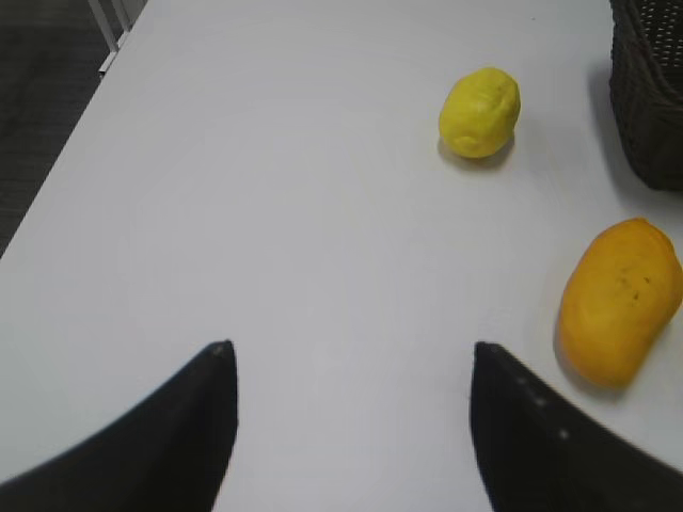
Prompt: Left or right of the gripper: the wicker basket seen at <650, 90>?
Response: Right

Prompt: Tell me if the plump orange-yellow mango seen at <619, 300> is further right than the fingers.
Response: Yes

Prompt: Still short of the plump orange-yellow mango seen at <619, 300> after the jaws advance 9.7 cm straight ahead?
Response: Yes

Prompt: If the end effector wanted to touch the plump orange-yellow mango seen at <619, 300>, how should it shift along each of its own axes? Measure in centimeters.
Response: Right by 17.0 cm, down by 7.9 cm, forward by 19.9 cm

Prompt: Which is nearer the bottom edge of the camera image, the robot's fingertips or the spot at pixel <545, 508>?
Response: The spot at pixel <545, 508>

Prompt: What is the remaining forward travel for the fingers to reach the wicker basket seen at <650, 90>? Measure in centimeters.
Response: 29.7 cm

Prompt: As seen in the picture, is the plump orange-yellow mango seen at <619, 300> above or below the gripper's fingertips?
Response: Above

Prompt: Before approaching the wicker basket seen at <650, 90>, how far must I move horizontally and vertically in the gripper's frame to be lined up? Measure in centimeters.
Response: Right by 21.8 cm, up by 4.1 cm

